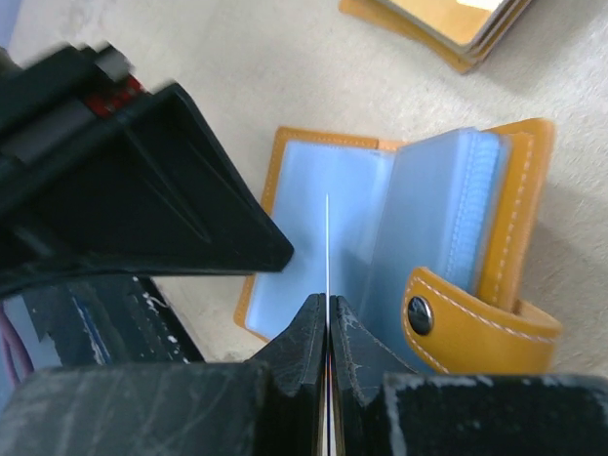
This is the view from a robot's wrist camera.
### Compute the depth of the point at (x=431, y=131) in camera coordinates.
0.167 metres.

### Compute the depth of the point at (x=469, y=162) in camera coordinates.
0.102 metres.

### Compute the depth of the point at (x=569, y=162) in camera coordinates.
0.133 metres.

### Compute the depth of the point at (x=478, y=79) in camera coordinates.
0.156 metres.

